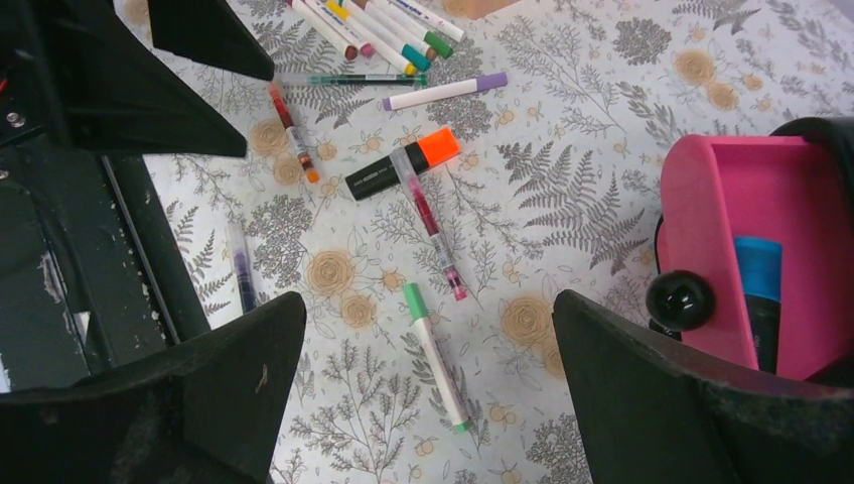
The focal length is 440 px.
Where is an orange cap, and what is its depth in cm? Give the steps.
Position in the image: (440, 145)
Endpoints: (424, 155), (456, 139)
Apparent size = √((456 − 424)² + (155 − 139)²) = 36 px
Actual size ≈ 3.3 cm
Depth = focal length × actual size ÷ apparent size = 440 × 3.3 ÷ 36 = 40.3 cm
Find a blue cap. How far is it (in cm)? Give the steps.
Position in the image: (757, 251)
Endpoints: (757, 296), (758, 237)
Apparent size = √((758 − 757)² + (296 − 237)²) = 59 px
Actual size ≈ 3.2 cm
Depth = focal length × actual size ÷ apparent size = 440 × 3.2 ÷ 59 = 23.9 cm
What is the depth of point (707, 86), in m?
0.430
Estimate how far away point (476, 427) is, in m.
0.340
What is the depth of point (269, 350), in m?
0.116
